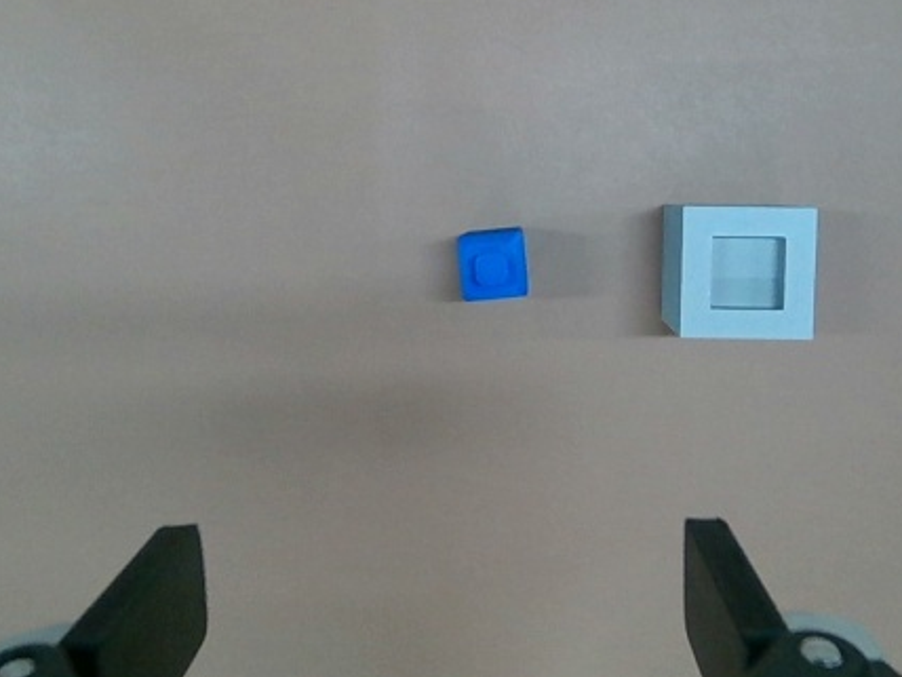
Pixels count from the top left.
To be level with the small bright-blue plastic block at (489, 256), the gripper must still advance 16.1 in.
